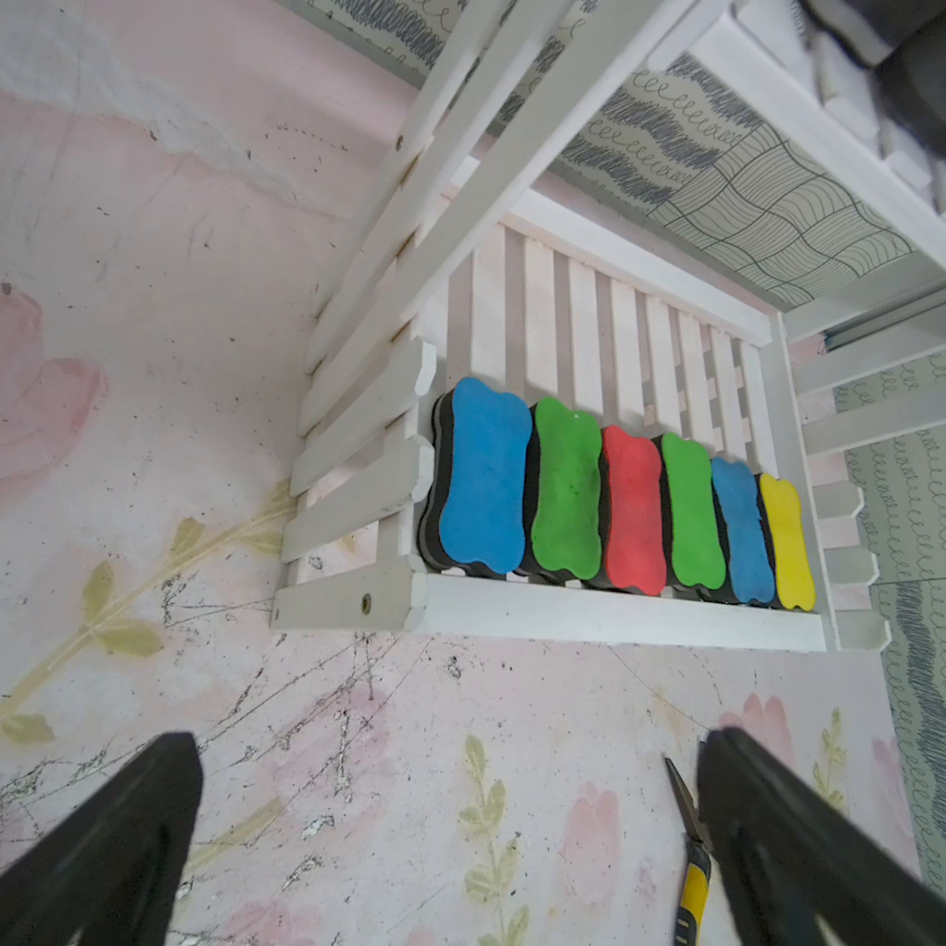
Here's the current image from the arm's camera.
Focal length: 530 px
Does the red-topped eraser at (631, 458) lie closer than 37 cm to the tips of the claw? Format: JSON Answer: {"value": true}
